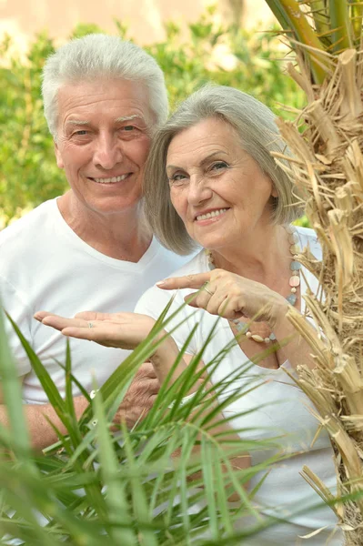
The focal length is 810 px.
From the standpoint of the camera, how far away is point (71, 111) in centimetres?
270

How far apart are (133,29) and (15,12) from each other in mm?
1430

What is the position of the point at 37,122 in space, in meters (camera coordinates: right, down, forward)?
(-1.06, -1.11, 5.97)

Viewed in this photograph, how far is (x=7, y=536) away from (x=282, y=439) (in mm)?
1145

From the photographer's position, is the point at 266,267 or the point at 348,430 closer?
the point at 348,430

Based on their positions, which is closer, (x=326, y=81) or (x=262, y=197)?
(x=326, y=81)

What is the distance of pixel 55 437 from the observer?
2453 mm

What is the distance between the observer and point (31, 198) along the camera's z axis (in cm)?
599

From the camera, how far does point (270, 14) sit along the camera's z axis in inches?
378

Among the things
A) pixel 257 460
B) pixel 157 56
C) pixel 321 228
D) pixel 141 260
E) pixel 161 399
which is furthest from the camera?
pixel 157 56

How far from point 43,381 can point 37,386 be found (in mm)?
1353

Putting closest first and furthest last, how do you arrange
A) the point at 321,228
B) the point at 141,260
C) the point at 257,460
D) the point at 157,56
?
the point at 321,228 → the point at 257,460 → the point at 141,260 → the point at 157,56

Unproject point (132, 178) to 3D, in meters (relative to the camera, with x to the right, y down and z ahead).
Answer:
(-0.17, -0.32, 2.74)

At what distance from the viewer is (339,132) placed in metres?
1.75

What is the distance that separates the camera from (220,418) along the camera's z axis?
2322 mm

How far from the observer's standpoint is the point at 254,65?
5754mm

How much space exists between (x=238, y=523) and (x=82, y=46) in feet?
5.23

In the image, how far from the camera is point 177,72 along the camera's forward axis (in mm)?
5637

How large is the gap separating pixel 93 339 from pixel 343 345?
2.02ft

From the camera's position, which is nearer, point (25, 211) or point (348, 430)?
point (348, 430)

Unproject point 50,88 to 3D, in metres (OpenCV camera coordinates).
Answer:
(-0.45, -0.63, 2.77)

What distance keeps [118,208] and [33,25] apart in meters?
7.48

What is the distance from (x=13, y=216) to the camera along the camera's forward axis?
19.4 ft
